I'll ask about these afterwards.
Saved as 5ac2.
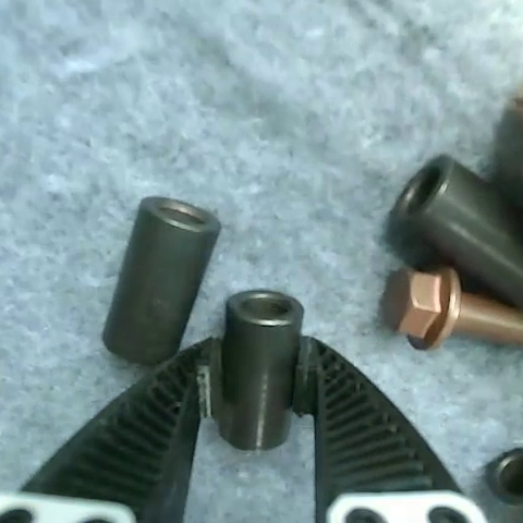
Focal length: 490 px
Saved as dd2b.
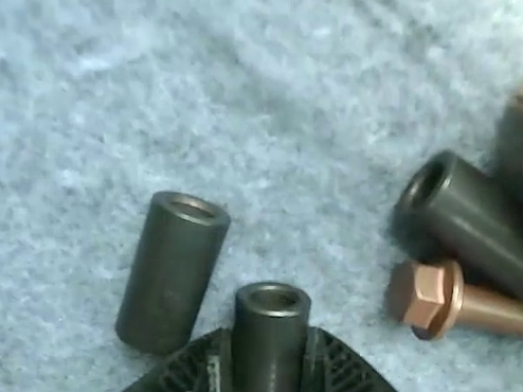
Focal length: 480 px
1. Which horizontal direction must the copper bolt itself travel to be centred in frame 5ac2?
left
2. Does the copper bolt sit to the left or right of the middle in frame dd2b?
right
